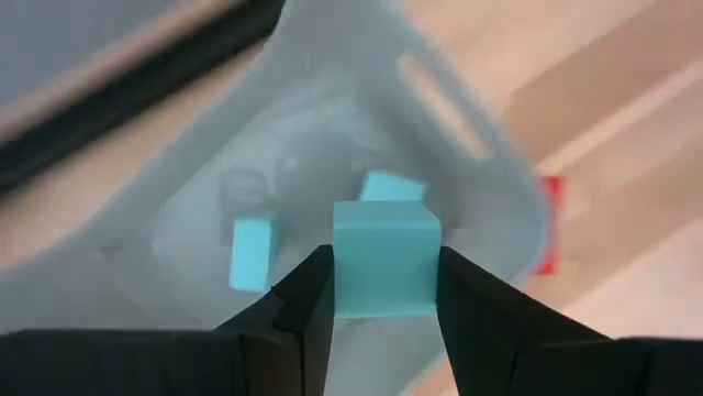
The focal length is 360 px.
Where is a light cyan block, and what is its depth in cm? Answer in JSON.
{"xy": [255, 249], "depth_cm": 15.9}
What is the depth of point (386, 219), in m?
0.105
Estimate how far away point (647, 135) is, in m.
0.238
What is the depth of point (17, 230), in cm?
20.3
